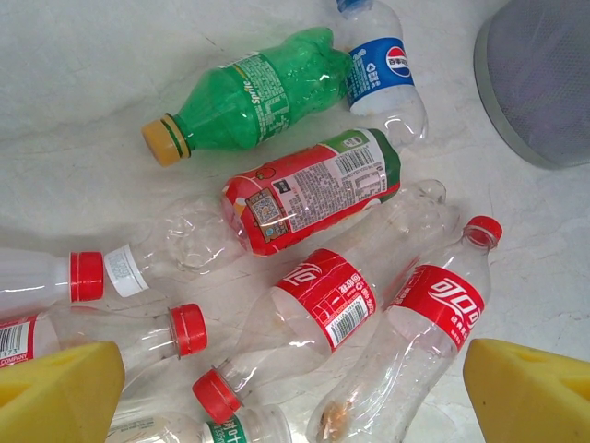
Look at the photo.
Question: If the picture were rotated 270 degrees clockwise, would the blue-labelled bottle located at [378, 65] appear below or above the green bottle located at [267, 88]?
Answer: Above.

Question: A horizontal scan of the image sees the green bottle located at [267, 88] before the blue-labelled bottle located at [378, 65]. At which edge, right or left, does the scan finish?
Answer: Right.

